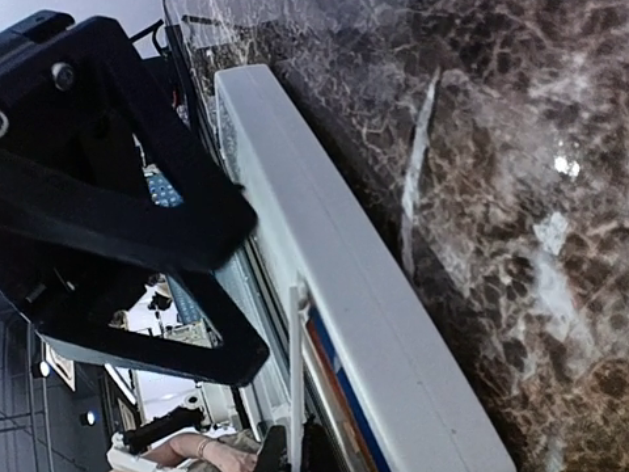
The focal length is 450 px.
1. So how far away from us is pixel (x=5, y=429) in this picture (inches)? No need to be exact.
134in.
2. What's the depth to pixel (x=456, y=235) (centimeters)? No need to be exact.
7cm.
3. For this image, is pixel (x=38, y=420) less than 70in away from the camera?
No.
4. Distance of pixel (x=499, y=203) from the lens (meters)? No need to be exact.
0.06m.
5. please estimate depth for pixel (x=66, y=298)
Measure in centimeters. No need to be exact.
14cm.
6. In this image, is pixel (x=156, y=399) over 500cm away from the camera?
No.
